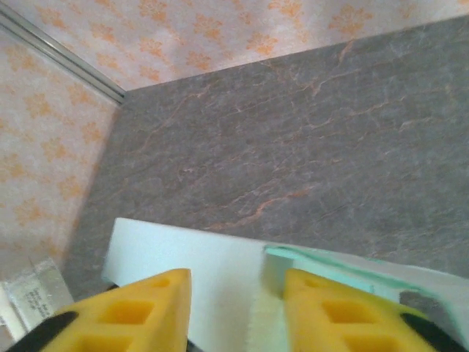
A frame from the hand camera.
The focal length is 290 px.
Query: Is the separation between the silvery packet at pixel <29, 290> and the tool tip below 0.3 m?
Result: yes
